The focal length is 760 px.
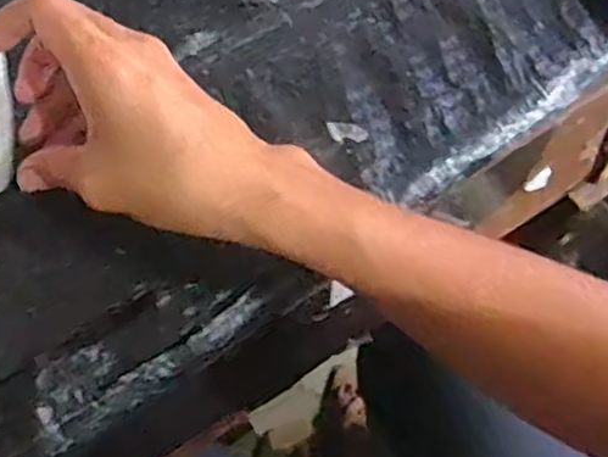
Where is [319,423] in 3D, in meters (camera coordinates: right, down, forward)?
(0.017, 0.271, 1.134)

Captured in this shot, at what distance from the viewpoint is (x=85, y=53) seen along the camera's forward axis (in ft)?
0.987

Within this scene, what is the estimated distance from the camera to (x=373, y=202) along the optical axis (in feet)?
1.125

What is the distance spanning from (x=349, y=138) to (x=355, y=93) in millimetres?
31

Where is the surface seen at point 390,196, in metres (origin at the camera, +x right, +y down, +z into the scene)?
(0.043, -0.018, 0.394)

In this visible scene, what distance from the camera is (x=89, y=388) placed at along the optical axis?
32.7cm

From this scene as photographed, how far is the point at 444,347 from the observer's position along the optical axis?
359mm

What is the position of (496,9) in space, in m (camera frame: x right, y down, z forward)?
(0.116, -0.135, 0.460)

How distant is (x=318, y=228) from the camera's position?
12.77 inches

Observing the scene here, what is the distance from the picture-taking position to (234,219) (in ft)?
1.052

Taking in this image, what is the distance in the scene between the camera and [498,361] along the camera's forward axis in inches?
13.90

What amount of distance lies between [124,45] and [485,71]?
0.222m

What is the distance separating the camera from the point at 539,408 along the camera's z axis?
0.365m

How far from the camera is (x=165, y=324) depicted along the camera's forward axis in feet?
1.113
